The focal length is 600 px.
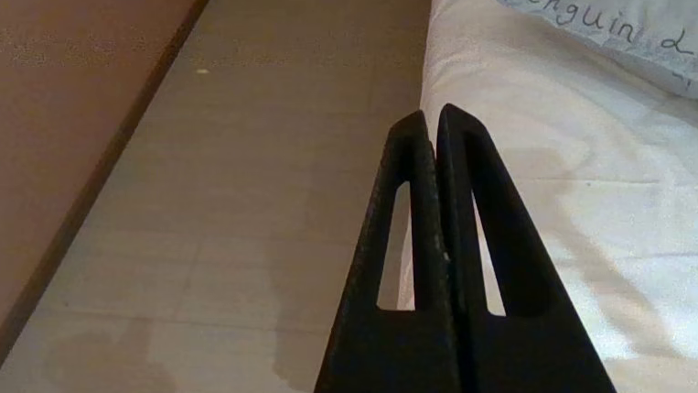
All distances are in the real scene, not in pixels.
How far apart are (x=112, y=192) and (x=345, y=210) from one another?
51.5 centimetres

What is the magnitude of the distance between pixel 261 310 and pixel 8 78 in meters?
0.591

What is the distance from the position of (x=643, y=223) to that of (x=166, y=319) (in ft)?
2.929

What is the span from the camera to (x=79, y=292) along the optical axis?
3.871ft

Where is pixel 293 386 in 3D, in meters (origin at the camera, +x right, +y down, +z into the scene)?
(-0.091, 0.318, 1.038)

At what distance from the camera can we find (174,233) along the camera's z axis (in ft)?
4.114

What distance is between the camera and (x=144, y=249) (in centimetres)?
123.2

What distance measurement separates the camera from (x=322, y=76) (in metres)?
1.534

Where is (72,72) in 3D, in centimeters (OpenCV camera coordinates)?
(-54.3, -24.5, 119.3)

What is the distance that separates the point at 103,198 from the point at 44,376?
0.391 metres

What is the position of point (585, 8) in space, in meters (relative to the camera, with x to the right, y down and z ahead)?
(0.233, -0.184, 0.562)

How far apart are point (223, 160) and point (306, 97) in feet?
0.877

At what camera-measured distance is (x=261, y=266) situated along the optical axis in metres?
1.188

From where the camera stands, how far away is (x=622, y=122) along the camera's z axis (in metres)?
0.550

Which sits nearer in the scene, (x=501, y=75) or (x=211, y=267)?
(x=501, y=75)

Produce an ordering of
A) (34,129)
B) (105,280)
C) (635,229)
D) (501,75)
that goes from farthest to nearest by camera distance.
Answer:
(105,280)
(34,129)
(501,75)
(635,229)

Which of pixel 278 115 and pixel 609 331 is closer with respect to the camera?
pixel 609 331

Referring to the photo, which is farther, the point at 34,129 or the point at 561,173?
the point at 34,129

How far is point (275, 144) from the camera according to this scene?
139.6 cm

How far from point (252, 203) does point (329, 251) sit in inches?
8.37

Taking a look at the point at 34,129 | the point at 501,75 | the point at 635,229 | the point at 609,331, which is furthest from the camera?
the point at 34,129

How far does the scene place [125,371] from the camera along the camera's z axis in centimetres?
107.6

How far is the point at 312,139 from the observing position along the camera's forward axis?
1.398 metres
